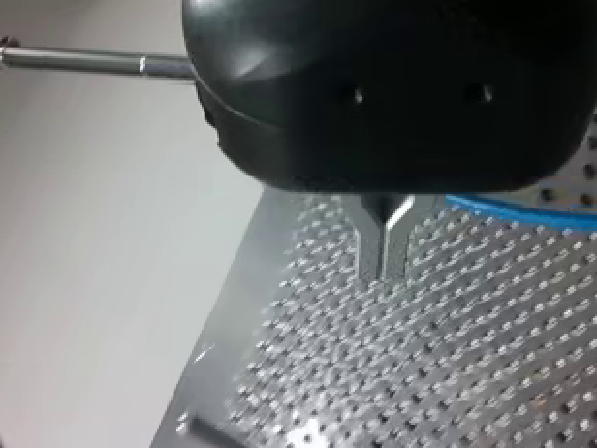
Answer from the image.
I'm trying to tell which is farther from the camera, the spot at pixel (196, 109) or the spot at pixel (495, 414). -> the spot at pixel (196, 109)
I'm trying to tell which is farther from the camera, the spot at pixel (444, 247) or the spot at pixel (580, 404). -> the spot at pixel (444, 247)
I'm trying to tell which is farther from the camera, the spot at pixel (136, 115) or the spot at pixel (163, 328). -> the spot at pixel (136, 115)
Checking: how far is the spot at pixel (359, 313) from my camera right now? Use centimeters. -> 47.2 centimetres
